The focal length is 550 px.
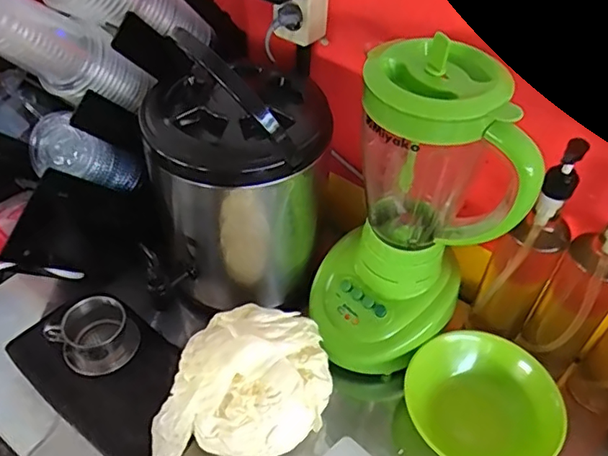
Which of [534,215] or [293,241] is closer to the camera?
[534,215]

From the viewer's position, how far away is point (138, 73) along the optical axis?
2.135 feet

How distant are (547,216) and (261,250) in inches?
13.30

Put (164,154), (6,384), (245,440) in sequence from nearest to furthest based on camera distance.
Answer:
1. (245,440)
2. (164,154)
3. (6,384)

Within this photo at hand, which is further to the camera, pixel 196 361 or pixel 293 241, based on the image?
pixel 293 241

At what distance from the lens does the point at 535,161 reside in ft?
1.608

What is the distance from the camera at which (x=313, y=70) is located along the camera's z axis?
0.723 metres

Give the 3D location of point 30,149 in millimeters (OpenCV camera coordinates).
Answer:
(-339, -97, 677)

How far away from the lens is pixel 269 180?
579 mm

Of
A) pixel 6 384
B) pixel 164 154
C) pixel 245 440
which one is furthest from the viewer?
pixel 6 384

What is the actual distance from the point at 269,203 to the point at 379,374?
10.15 inches

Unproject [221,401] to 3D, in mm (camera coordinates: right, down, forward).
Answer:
(-87, 182, 574)

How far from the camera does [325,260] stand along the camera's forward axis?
72.2 centimetres

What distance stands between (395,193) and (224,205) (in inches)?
8.10

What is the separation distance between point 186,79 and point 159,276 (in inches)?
9.27

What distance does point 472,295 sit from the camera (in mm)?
703

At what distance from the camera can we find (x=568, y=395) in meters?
0.699

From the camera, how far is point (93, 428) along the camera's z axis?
62.5cm

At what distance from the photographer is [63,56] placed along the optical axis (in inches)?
24.40

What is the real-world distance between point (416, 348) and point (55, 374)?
0.440 metres

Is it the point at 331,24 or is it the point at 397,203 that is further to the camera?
the point at 331,24

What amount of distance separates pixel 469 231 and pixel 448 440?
23.8 cm

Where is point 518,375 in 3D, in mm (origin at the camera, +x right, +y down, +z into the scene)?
(239, 165, 610)
